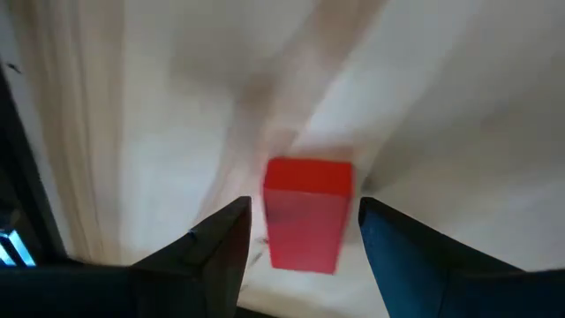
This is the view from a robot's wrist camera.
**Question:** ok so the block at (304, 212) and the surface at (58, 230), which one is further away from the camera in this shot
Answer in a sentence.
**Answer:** When the block at (304, 212) and the surface at (58, 230) are compared by camera distance, the farther is the surface at (58, 230).

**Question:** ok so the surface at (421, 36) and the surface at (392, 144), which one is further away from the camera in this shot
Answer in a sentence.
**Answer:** When the surface at (421, 36) and the surface at (392, 144) are compared by camera distance, the farther is the surface at (392, 144).

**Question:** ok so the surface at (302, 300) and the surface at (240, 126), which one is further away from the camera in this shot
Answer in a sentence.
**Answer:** When the surface at (302, 300) and the surface at (240, 126) are compared by camera distance, the farther is the surface at (302, 300).

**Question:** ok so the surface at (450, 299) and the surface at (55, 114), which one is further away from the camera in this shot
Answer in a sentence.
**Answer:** When the surface at (450, 299) and the surface at (55, 114) are compared by camera distance, the farther is the surface at (55, 114).

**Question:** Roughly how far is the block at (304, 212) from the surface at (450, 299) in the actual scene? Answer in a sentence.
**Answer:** As the crow flies, the block at (304, 212) to the surface at (450, 299) is 0.053 meters.

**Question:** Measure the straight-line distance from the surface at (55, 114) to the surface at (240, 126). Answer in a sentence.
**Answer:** The estimated distance from the surface at (240, 126) to the surface at (55, 114) is 0.069 meters.

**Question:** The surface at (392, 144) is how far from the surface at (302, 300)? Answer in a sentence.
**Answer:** The actual distance between the surface at (302, 300) and the surface at (392, 144) is close to 0.155 meters.

